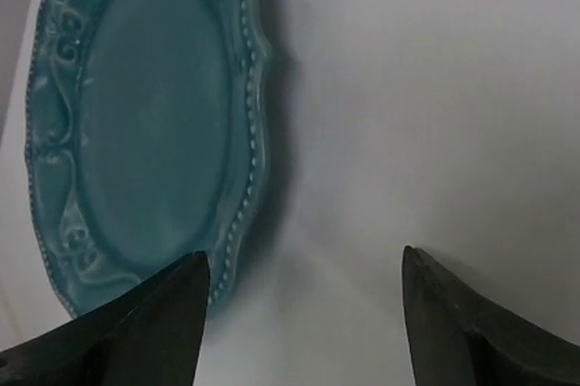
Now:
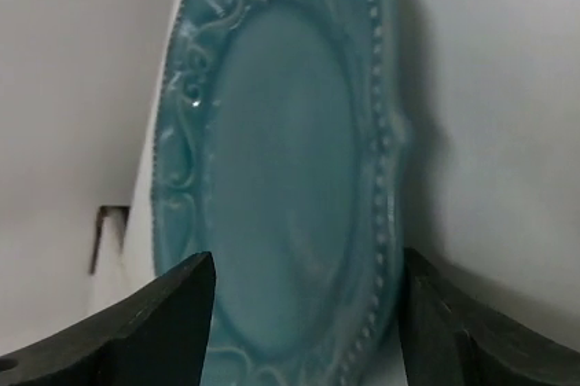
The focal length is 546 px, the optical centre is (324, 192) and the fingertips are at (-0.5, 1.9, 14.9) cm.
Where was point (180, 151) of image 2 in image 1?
[56, 109]
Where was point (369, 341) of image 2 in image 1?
[243, 223]
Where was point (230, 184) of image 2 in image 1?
[113, 134]
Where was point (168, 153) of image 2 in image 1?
[43, 110]
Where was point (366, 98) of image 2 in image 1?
[235, 28]
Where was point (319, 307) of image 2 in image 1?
[204, 209]
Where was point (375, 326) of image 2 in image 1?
[247, 210]
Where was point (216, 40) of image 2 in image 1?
[91, 3]
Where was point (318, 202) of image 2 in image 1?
[200, 130]
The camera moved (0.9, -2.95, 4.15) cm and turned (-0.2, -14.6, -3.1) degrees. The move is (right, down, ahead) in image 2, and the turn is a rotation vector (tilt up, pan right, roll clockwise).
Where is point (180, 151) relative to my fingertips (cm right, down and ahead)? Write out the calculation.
Match in image 1: (56, 109)
Lens distortion: small
With the camera's turn undone = (56, 109) rotated by (0.2, 14.6, 3.1) degrees = (217, 104)
Shift in y = 104 - 151 = -47 px
Pixels from centre = 104 - 192 = -88 px
Depth = (focal length * move down - pixels from centre * move ahead) / shift = (546 * (-2.95) - (-88) * 4.15) / (-47) = (-1610.7 - (-365.2)) / (-47) = -1245.5 / (-47) = 26.5 cm
Right of the camera = (x - centre x) * depth / focal length = (180 - 324) * 26.5 / 546 = -7.0 cm
Down from the camera = (y - centre y) * depth / focal length = (151 - 192) * 26.5 / 546 = -2.0 cm
From the fingertips = (right, down, depth) - fingertips = (-7.0, -2.0, 26.5) - (-0.5, 1.9, 14.9) = (-6.5, -3.9, 11.6) cm
Between the fingers? no
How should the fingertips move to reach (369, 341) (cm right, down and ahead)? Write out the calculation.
Match in image 1: (243, 223)
Lens distortion: small
With the camera's turn undone = (243, 223) rotated by (0.2, 14.6, 3.1) degrees = (381, 220)
Shift in y = 220 - 341 = -121 px
Pixels from centre = 220 - 192 = 28 px
Depth = (focal length * move down - pixels from centre * move ahead) / shift = (546 * (-2.95) - 28 * 4.15) / (-121) = (-1610.7 - 116.2) / (-121) = -1726.9 / (-121) = 14.3 cm
Right of the camera = (x - centre x) * depth / focal length = (369 - 324) * 14.3 / 546 = 1.2 cm
Down from the camera = (y - centre y) * depth / focal length = (341 - 192) * 14.3 / 546 = 3.9 cm
From the fingertips = (right, down, depth) - fingertips = (1.2, 3.9, 14.3) - (-0.5, 1.9, 14.9) = (1.7, 2.0, -0.6) cm
Between the fingers? yes
